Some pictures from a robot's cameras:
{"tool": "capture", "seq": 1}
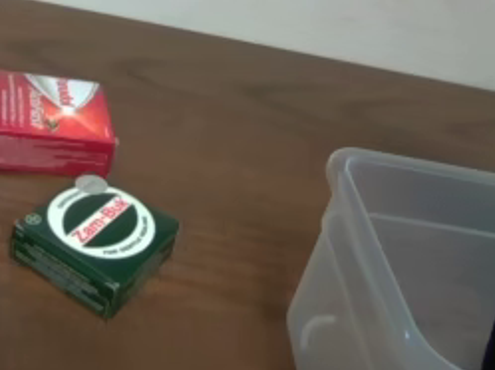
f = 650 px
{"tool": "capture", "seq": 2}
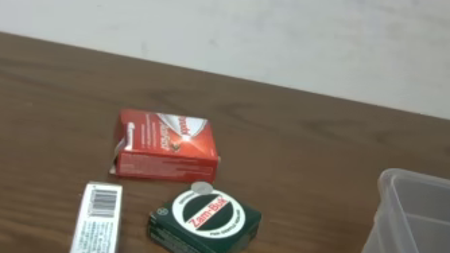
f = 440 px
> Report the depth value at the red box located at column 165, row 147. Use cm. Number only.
38.1
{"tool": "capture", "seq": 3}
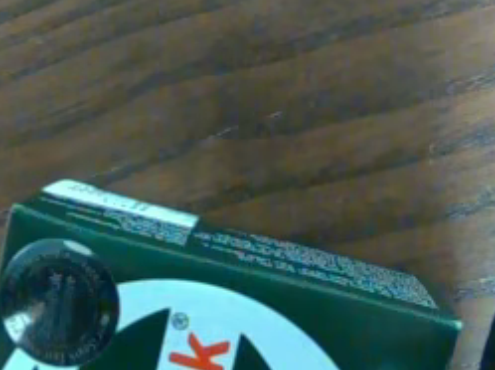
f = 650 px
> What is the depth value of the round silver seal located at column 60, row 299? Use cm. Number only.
8.8
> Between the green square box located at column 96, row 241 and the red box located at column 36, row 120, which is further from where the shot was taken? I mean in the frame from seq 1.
red box
